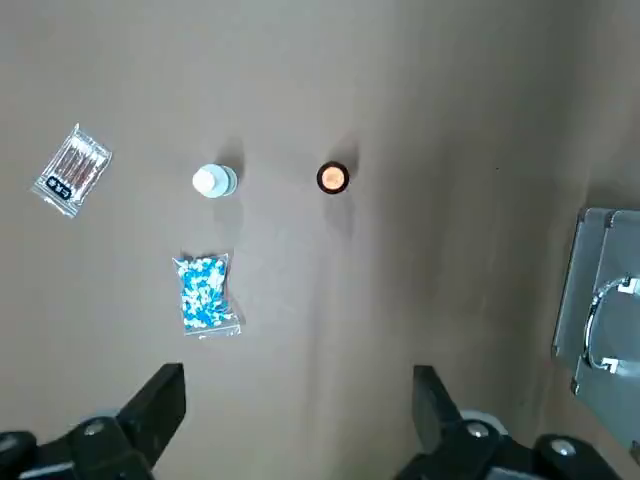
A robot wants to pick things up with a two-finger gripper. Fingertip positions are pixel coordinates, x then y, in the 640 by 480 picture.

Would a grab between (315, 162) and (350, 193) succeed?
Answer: Yes

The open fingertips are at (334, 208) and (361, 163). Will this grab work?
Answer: No

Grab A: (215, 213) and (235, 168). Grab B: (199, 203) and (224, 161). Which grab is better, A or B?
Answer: B

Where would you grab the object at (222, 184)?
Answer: [[212, 161], [212, 200]]

